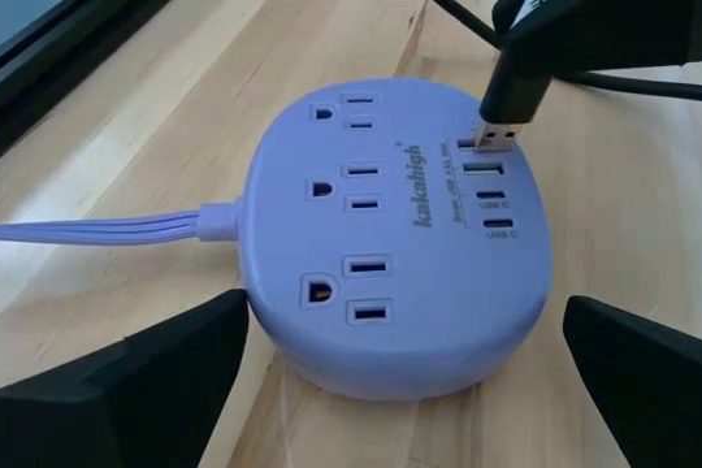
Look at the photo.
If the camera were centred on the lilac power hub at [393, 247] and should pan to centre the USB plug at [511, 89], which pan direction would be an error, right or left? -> Left.
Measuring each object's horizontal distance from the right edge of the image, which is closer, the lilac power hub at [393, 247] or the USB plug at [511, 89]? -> The USB plug.
